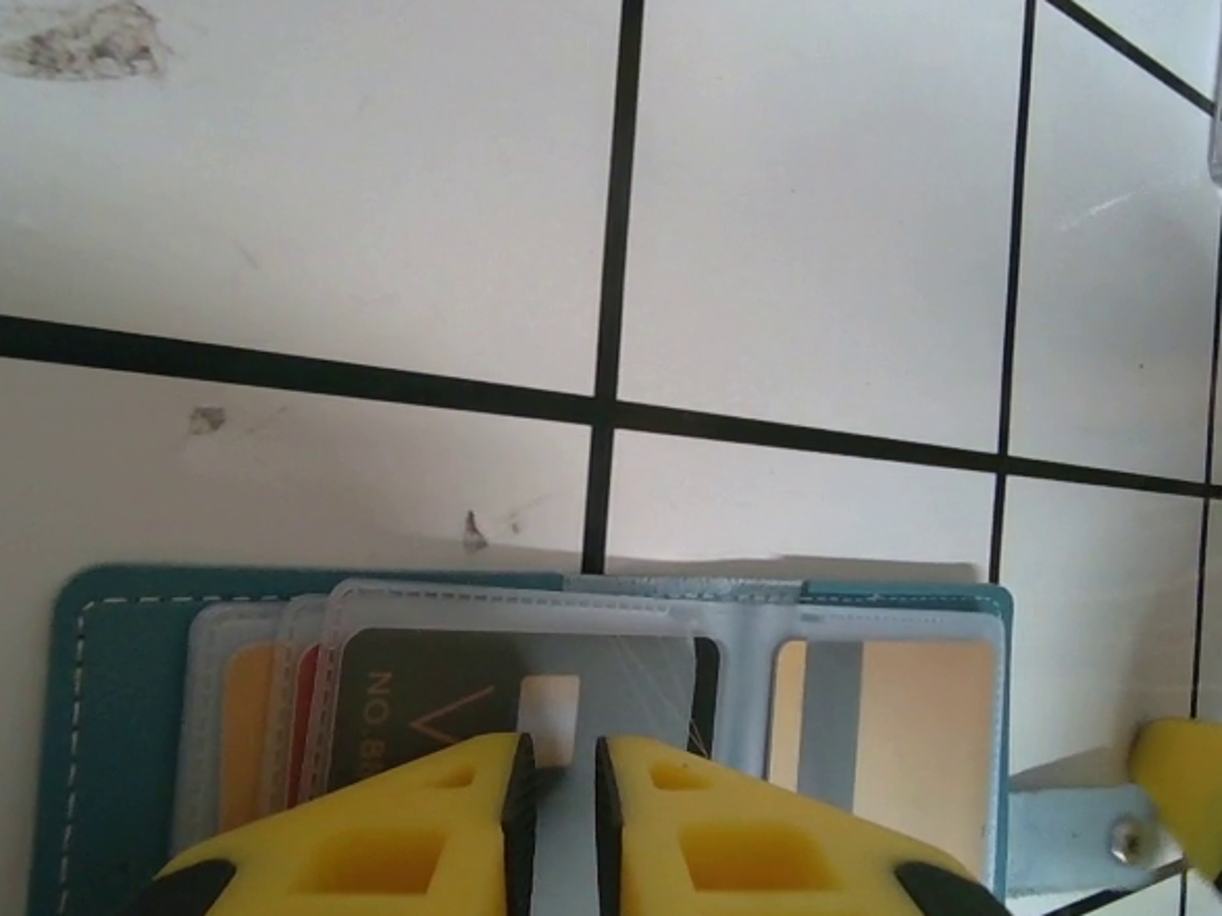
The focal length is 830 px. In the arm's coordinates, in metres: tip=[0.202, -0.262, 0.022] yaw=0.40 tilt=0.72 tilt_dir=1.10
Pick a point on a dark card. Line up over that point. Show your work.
Dark card: pixel (494, 688)
Going straight down, the gripper lands at: (529, 753)
Gap right in the image: about -0.004 m
Gap up in the image: about 0.008 m
Image right, in the arm's axes = (cos(yaw), sin(yaw)) = (cos(0.40), sin(0.40)) = (0.921, 0.389)
Image up, in the arm's axes = (-sin(yaw), cos(yaw)) = (-0.389, 0.921)
Move = gap right * image right + gap up * image up = -0.004 * (0.921, 0.389) + 0.008 * (-0.389, 0.921) = (-0.007, 0.006) m
Target = tip + move = (0.202, -0.262) + (-0.007, 0.006) = (0.195, -0.256) m
Distance to move = sqrt((-0.007)^2 + 0.006^2) = 0.009 m
Lined up already (within 0.02 m)? 0.009 < 0.02, so yes
